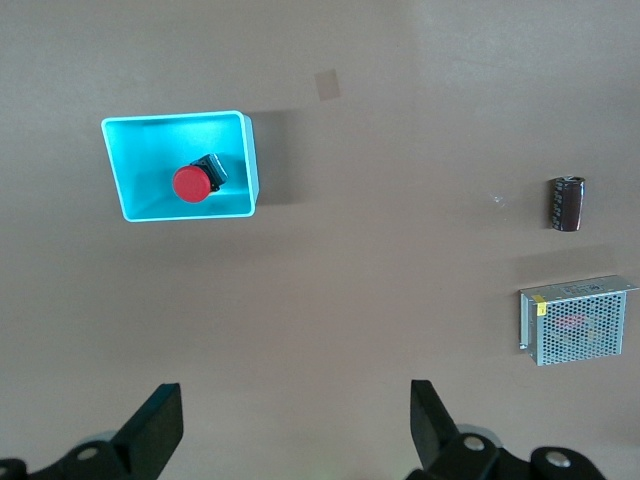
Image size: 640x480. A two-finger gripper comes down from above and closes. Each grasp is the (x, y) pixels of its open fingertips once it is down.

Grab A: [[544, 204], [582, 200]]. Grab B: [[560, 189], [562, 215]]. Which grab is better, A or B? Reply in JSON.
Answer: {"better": "A", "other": "too_narrow"}

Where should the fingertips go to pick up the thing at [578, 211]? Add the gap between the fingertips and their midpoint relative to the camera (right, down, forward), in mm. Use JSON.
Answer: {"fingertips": [[557, 235], [570, 167]], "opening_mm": 83, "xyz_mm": [290, -51, 464]}

